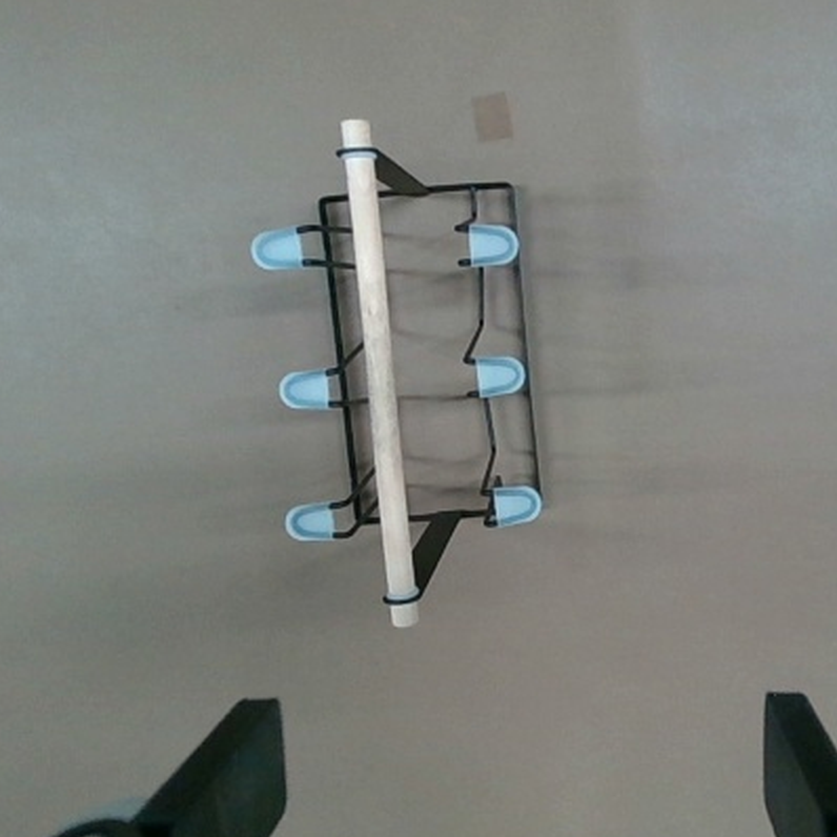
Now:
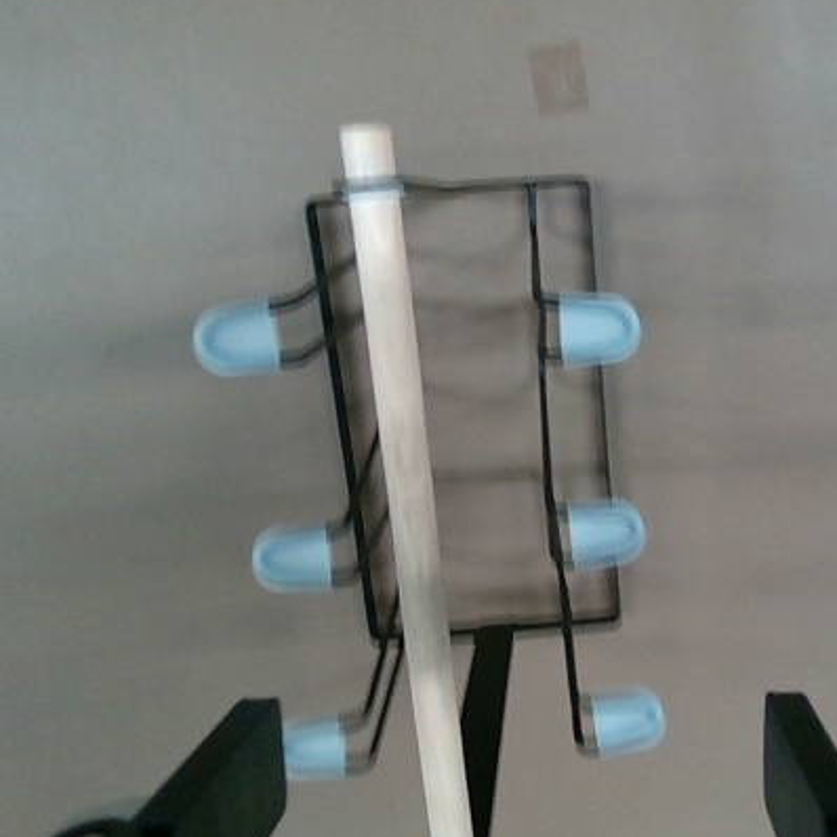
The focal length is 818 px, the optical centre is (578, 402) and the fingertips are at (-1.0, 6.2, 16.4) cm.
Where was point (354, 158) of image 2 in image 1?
[345, 137]
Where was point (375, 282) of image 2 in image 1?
[358, 204]
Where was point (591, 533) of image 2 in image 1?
[490, 374]
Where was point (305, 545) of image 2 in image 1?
[312, 381]
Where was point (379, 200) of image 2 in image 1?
[361, 158]
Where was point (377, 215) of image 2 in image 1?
[360, 167]
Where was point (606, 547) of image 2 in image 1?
[500, 386]
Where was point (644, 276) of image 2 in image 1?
[553, 251]
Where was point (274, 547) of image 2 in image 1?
[292, 382]
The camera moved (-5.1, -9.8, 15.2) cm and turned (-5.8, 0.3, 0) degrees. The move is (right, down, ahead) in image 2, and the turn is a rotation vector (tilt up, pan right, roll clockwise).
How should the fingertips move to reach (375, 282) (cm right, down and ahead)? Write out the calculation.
In image 1: (358, 204)
Lens distortion: small
With the camera's turn undone = (358, 204) rotated by (5.8, -0.3, 0) degrees = (347, 113)
Shift in y = 113 − 282 = -169 px
Pixels from centre = 113 − 402 = -289 px
Depth = (focal length × move down − pixels from centre × move ahead) ÷ shift = (818 × (-9.8) − (-289) × 15.2) ÷ (-169) = (-8016.4 − (-4392.8)) ÷ (-169) = -3623.6 ÷ (-169) = 21.4 cm
Right of the camera = (x − centre x) × depth ÷ focal length = (375 − 578) × 21.4 ÷ 818 = -5.3 cm
Down from the camera = (y − centre y) × depth ÷ focal length = (282 − 402) × 21.4 ÷ 818 = -3.1 cm
Offset = (right, down, depth) − fingertips = (-5.3, -3.1, 21.4) − (-1.0, 6.2, 16.4) = (-4.3, -9.3, 5.0) cm
Between the fingers? no
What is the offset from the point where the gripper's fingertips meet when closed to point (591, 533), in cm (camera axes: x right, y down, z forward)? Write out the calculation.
In image 1: (490, 374)
Lens distortion: small
With the camera's turn undone = (490, 374) rotated by (5.8, -0.3, 0) degrees = (485, 290)
Shift in y = 290 − 533 = -243 px
Pixels from centre = 290 − 402 = -112 px
Depth = (focal length × move down − pixels from centre × move ahead) ÷ shift = (818 × (-9.8) − (-112) × 15.2) ÷ (-243) = (-8016.4 − (-1702.4)) ÷ (-243) = -6314 ÷ (-243) = 26.0 cm
Right of the camera = (x − centre x) × depth ÷ focal length = (591 − 578) × 26.0 ÷ 818 = 0.4 cm
Down from the camera = (y − centre y) × depth ÷ focal length = (533 − 402) × 26.0 ÷ 818 = 4.2 cm
Offset = (right, down, depth) − fingertips = (0.4, 4.2, 26.0) − (-1.0, 6.2, 16.4) = (1.4, -2.0, 9.6) cm
Between the fingers? no
